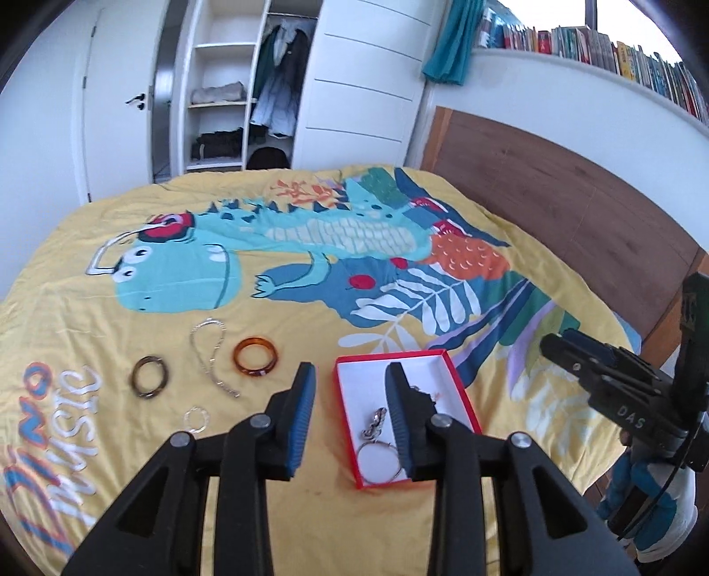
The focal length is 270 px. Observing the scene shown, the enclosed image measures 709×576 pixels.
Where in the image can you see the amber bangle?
(256, 357)

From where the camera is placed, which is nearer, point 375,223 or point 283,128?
point 375,223

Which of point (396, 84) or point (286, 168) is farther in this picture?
point (286, 168)

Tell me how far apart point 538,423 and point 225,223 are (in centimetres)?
90.7

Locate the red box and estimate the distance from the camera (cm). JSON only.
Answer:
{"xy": [461, 390], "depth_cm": 41.2}

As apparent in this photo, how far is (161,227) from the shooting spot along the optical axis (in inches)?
25.40

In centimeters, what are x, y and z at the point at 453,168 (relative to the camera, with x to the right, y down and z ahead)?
(53.3, -68.2, 123.4)

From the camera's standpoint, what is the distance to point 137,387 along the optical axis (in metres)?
0.32

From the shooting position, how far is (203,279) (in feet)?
1.75

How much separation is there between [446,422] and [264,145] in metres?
2.12

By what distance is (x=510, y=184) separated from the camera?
933 mm

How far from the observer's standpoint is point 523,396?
1.426 feet

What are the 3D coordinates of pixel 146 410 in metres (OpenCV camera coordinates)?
(-0.313, 0.171, 0.304)

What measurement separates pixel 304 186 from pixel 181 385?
2.931 feet

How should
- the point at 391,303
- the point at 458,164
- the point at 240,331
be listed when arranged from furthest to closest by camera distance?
1. the point at 458,164
2. the point at 391,303
3. the point at 240,331

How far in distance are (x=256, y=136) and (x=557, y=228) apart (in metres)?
1.60

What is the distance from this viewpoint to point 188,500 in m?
0.04

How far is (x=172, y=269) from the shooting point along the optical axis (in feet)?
1.75

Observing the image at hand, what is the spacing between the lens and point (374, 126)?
1.41 metres
